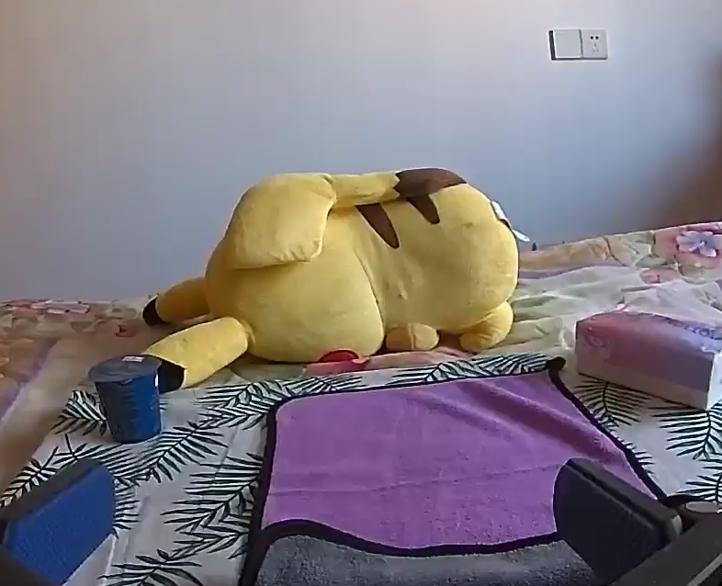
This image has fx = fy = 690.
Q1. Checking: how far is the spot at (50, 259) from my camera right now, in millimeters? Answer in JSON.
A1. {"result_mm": 1843}

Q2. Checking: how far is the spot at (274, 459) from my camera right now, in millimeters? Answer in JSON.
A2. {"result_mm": 543}

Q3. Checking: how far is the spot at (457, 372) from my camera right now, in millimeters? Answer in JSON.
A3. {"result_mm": 706}

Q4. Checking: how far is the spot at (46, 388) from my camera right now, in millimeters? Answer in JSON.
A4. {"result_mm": 734}

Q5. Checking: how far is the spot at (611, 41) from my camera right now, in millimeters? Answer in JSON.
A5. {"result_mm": 1766}

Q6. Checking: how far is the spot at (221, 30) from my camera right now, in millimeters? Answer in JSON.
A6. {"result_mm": 1709}

